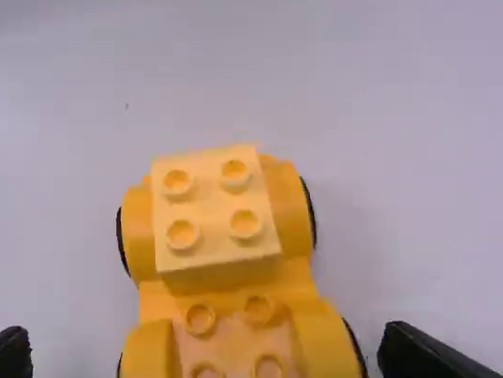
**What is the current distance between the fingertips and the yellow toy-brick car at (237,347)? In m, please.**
0.008 metres.

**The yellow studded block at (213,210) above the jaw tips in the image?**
Yes.

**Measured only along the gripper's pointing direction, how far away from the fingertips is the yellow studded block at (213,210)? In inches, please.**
0.7 inches.

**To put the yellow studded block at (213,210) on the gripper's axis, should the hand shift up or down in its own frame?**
Up.

